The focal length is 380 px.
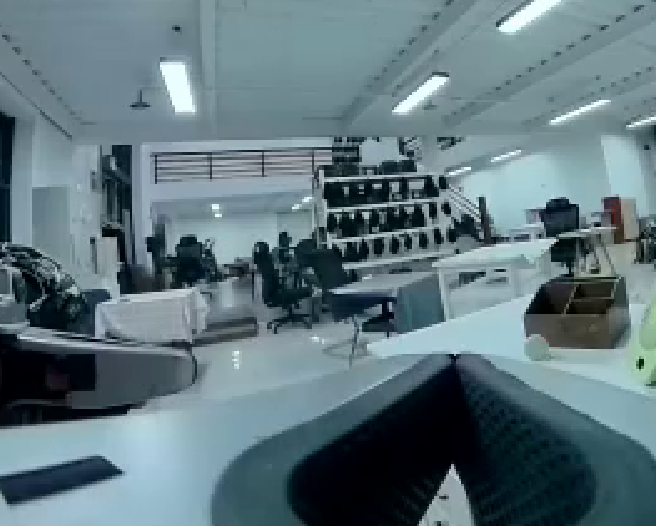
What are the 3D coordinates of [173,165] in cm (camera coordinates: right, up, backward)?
(-206.9, 118.6, -500.5)

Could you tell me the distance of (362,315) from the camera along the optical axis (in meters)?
3.135

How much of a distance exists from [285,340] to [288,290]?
2.831ft

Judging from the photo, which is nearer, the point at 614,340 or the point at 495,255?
the point at 614,340

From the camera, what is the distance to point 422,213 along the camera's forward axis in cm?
552.3

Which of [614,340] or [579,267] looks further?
[579,267]

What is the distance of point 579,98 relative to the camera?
371.9 centimetres

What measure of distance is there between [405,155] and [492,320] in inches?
175.25

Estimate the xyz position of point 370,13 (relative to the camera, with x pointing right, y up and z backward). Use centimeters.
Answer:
(24.8, 207.9, -276.3)

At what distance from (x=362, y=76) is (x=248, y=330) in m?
3.345

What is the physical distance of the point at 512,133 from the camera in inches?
169.24

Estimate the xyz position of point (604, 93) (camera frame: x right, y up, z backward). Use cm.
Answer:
(335.4, 202.6, -348.2)

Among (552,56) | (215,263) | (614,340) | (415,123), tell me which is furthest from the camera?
(215,263)

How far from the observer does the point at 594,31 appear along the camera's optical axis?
2.779 meters

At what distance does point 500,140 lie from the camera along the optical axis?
14.596 ft

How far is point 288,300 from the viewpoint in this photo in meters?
5.071

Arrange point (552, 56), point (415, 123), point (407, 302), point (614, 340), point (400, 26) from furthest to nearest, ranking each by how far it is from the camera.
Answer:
1. point (415, 123)
2. point (552, 56)
3. point (400, 26)
4. point (407, 302)
5. point (614, 340)

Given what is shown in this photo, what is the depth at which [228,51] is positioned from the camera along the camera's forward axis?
10.870 ft

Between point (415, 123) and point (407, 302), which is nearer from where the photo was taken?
point (407, 302)

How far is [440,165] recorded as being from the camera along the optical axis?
15.915 feet

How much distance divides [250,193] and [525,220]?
3.679 metres

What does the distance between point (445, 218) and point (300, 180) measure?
225.8cm

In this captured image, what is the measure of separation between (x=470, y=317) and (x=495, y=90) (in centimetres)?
415.2
